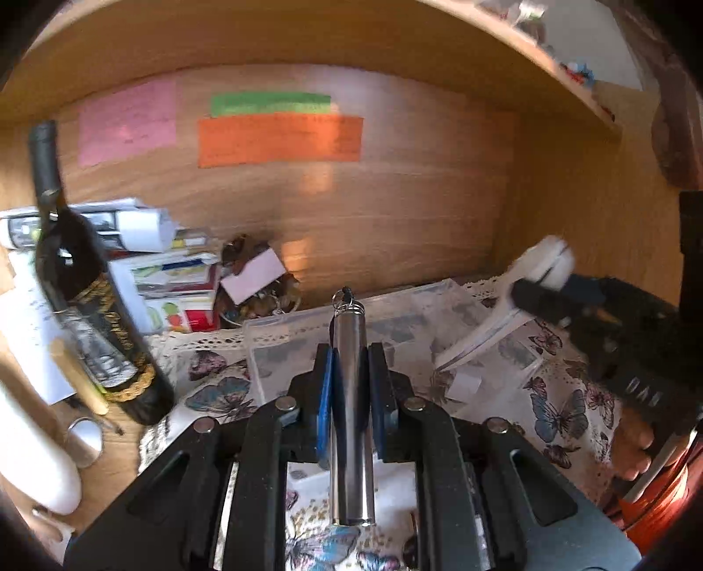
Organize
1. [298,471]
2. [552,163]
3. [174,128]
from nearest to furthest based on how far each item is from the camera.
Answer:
[298,471] → [174,128] → [552,163]

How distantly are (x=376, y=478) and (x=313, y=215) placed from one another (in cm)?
31.3

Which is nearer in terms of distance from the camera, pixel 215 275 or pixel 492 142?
pixel 215 275

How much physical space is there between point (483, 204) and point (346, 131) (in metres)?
0.289

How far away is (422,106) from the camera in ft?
1.018

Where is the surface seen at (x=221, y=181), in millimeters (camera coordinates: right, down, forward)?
(-157, -123, 282)

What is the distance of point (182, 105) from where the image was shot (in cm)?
21.1

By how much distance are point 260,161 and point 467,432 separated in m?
0.326

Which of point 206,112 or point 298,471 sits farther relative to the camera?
point 206,112

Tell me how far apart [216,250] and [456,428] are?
0.263 meters

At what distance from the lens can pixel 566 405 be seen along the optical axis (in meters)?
0.228

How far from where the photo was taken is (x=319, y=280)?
407 mm

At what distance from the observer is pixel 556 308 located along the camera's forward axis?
0.106 meters

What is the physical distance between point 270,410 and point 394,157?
354 millimetres

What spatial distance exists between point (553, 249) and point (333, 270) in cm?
32.1

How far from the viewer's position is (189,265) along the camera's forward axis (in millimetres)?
220

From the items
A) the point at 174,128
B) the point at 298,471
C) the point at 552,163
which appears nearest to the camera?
the point at 298,471

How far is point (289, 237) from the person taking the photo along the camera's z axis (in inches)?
13.98

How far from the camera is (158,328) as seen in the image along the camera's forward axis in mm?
223

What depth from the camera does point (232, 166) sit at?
0.911 ft

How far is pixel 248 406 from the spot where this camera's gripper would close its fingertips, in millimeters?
164

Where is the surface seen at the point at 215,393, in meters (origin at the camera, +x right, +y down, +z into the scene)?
(-0.137, 0.110, 0.230)

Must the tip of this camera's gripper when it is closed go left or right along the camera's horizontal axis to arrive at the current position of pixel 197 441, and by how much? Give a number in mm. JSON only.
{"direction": "left", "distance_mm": 43}

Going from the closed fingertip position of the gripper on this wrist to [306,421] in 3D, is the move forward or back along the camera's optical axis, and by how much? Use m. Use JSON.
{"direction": "back", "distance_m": 0.058}

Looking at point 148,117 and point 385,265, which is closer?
point 148,117

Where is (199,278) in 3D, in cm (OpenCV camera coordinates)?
(-14.2, -0.5, 22.3)

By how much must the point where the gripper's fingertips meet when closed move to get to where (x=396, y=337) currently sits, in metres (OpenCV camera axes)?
(0.058, 0.034, 0.209)
